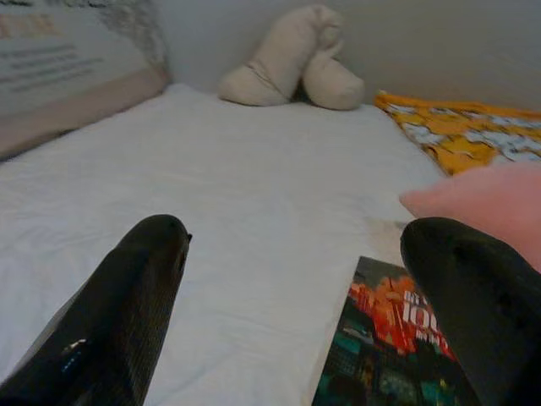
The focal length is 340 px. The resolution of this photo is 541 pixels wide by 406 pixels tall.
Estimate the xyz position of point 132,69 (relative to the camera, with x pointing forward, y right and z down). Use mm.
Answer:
(1009, -414, -387)

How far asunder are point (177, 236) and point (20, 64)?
78.0 centimetres

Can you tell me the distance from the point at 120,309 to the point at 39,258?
0.40 meters

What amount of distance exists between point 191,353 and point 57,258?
8.10 inches

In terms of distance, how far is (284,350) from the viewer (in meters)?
0.29

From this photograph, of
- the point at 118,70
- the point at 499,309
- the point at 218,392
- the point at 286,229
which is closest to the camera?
the point at 499,309

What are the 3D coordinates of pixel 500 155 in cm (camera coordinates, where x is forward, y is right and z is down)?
(76.1, 51.1, -10.1)

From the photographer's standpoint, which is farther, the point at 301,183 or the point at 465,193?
the point at 301,183

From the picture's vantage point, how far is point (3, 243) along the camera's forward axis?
396mm

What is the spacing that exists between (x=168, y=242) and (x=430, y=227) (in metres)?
0.07

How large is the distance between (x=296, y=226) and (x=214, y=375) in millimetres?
241

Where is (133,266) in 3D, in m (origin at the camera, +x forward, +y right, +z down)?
(0.070, -0.029, 0.014)

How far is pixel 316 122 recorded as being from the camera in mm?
932

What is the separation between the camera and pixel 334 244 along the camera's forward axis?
1.447 feet

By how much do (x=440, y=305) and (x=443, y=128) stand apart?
955mm

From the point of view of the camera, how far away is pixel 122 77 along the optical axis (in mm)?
962

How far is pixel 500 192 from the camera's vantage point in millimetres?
345

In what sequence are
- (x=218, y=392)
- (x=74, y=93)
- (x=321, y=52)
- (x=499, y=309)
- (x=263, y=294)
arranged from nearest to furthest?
(x=499, y=309), (x=218, y=392), (x=263, y=294), (x=74, y=93), (x=321, y=52)

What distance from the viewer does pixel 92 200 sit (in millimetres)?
497

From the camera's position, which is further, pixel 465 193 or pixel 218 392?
pixel 465 193

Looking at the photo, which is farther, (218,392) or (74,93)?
(74,93)

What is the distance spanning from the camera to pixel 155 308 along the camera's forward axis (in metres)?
0.08

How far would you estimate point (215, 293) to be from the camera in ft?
1.15
